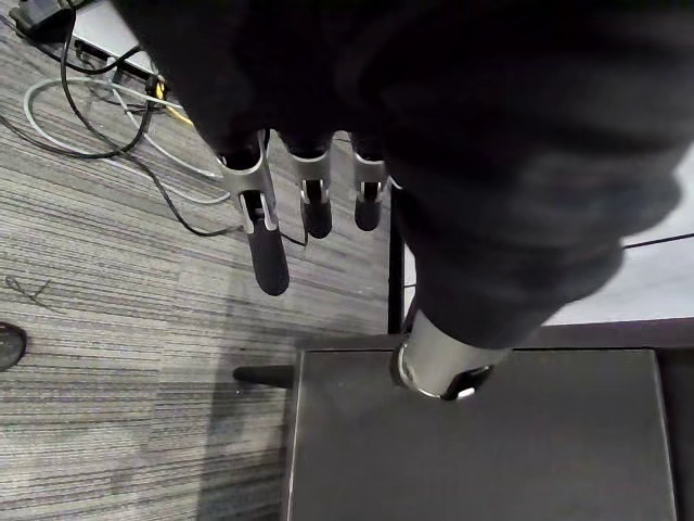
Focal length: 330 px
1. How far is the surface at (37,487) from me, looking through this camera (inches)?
15.3 in
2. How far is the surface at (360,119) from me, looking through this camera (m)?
0.064 m
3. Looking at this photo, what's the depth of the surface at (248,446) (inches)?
22.5 in
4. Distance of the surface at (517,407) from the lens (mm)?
222 mm
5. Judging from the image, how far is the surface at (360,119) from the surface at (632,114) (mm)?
42 mm
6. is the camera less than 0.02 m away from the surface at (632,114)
nope
